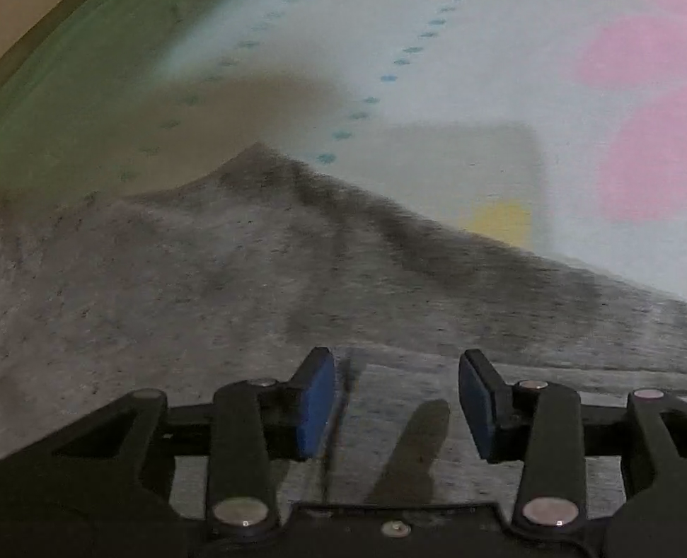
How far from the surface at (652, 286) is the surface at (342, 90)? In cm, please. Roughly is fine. 24
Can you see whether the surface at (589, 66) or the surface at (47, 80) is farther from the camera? surface at (47, 80)
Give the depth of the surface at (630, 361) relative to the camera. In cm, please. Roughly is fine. 19
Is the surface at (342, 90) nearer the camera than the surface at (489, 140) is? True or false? False
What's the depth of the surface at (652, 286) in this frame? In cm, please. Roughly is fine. 20
